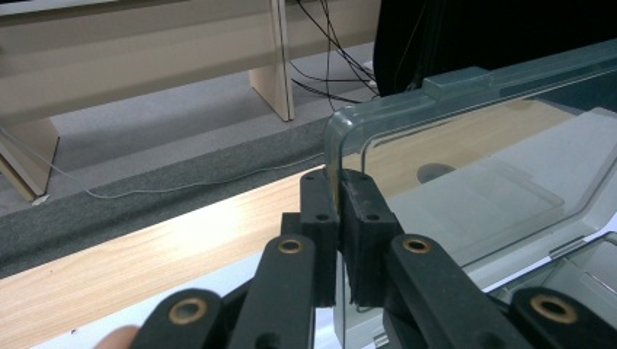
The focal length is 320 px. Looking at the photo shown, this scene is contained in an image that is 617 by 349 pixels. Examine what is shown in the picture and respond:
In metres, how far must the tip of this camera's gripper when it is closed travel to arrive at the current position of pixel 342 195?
0.02

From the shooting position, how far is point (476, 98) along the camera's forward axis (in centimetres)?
12.3

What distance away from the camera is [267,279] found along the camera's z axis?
0.06m

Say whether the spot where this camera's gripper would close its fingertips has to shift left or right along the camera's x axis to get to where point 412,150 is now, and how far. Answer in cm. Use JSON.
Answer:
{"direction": "right", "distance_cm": 3.4}

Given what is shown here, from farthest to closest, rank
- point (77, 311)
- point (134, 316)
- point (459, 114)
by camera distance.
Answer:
point (77, 311), point (134, 316), point (459, 114)

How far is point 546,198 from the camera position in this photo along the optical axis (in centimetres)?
20.9

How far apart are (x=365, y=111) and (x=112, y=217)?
1.39m

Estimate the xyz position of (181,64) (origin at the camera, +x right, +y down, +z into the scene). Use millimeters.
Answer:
(-548, -477, 1356)

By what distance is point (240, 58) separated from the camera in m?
1.46

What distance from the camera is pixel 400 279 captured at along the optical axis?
66 mm

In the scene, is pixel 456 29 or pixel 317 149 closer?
pixel 456 29

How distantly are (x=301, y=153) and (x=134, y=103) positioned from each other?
1.24 meters

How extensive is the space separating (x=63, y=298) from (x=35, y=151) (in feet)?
4.91

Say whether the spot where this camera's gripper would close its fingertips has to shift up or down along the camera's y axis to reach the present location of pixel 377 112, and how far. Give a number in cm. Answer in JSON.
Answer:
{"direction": "up", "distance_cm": 2.8}

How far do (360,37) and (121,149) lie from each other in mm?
1359

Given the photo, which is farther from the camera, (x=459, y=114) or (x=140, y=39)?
(x=140, y=39)

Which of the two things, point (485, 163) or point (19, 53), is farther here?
point (19, 53)

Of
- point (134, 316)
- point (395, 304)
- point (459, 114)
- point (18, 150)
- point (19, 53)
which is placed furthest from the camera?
point (18, 150)

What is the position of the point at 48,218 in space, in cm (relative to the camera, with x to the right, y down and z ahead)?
(-103.4, 17.4, 124.7)

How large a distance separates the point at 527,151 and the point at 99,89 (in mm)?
1491

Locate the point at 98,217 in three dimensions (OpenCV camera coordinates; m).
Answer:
(-0.831, 0.167, 1.241)

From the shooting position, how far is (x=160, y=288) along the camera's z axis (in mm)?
264

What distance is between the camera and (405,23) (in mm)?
1249

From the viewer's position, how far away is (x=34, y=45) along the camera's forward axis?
109.1cm

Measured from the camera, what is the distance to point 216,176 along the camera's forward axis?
140.7cm

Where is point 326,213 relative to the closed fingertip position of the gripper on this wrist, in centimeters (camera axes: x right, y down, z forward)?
(-0.5, 0.2, -3.1)

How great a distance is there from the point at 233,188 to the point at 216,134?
0.47 m
